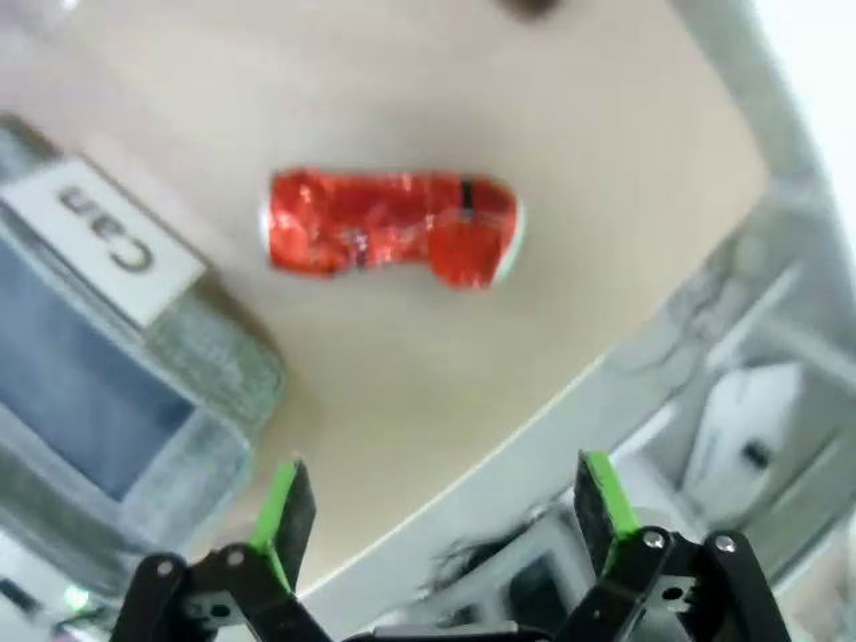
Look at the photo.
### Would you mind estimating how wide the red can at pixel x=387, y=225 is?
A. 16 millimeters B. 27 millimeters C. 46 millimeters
C

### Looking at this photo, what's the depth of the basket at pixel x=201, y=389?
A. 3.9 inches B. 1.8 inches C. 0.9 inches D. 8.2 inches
D

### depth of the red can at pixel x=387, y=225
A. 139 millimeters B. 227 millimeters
B

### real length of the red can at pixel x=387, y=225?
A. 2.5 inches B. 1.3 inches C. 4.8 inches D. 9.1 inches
C

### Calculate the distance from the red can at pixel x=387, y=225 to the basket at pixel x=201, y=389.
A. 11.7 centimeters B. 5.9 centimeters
A

